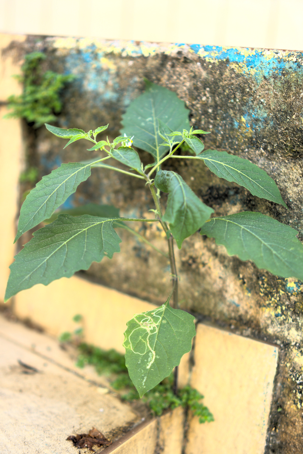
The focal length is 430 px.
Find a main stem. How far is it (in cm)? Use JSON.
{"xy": [172, 269], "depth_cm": 38.9}
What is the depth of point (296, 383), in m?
0.38
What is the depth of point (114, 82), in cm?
47.6
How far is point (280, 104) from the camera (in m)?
0.38
